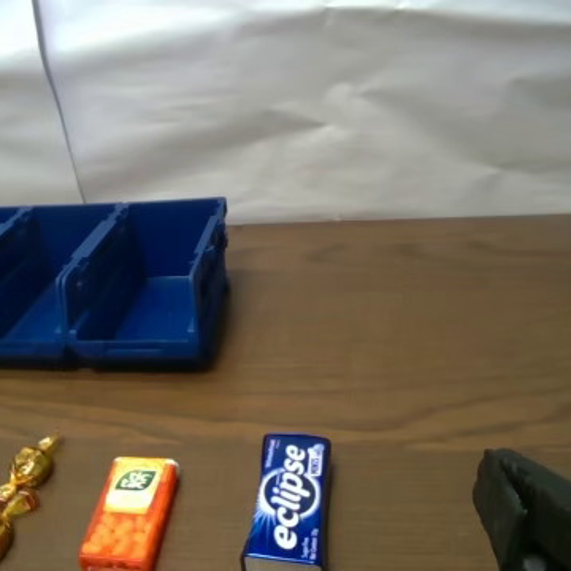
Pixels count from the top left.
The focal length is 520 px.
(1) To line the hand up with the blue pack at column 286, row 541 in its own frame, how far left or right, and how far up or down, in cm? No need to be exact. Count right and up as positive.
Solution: [2, -14]
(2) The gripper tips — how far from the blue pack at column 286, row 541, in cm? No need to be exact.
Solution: 17
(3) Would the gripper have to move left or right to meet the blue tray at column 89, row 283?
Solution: left
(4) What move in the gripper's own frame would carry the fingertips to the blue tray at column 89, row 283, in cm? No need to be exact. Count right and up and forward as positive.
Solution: [-12, -11, 28]
